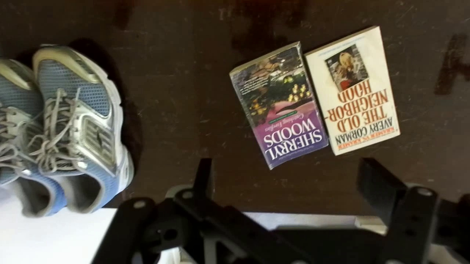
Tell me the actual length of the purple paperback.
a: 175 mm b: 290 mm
a: 175 mm
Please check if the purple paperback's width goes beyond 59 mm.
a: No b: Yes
b: Yes
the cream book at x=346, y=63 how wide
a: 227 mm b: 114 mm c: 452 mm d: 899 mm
b: 114 mm
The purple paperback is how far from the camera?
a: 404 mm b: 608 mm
a: 404 mm
